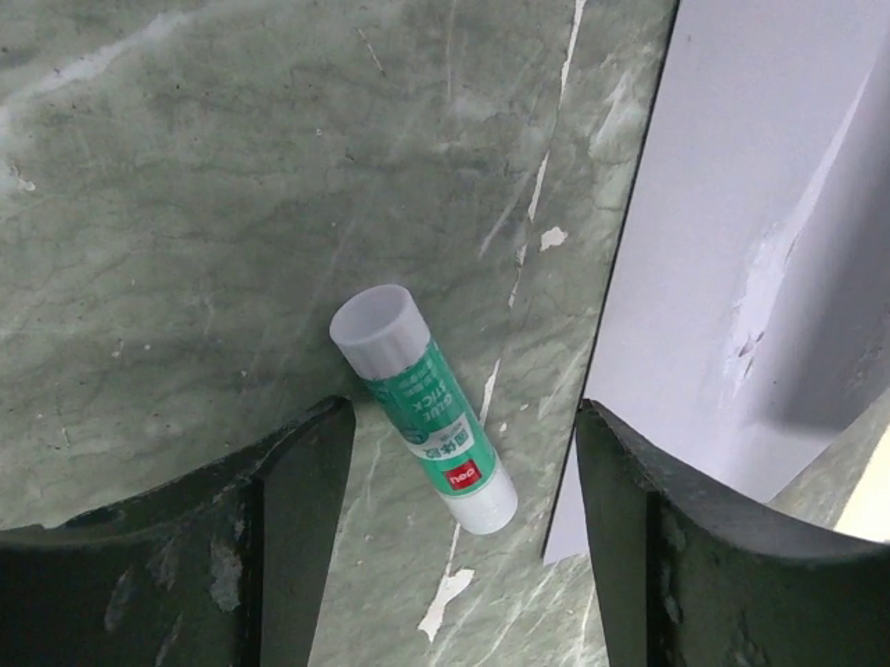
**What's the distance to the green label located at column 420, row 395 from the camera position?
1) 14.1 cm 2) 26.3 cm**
1

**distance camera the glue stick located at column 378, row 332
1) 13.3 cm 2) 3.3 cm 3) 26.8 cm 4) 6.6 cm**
1

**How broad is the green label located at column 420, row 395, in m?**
0.018 m

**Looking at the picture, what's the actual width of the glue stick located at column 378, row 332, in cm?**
1.8 cm

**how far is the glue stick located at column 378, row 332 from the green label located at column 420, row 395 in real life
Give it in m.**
0.019 m

